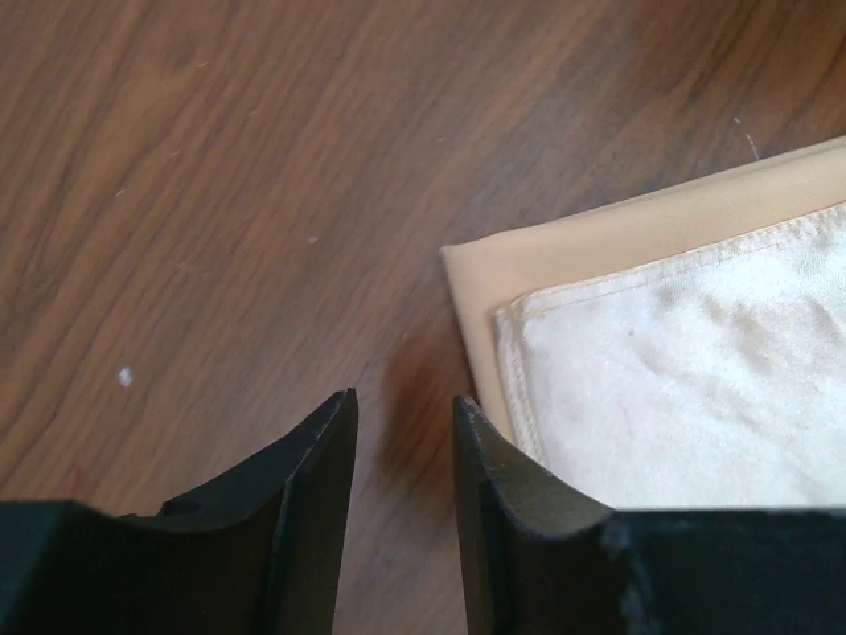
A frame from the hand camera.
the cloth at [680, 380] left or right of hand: right
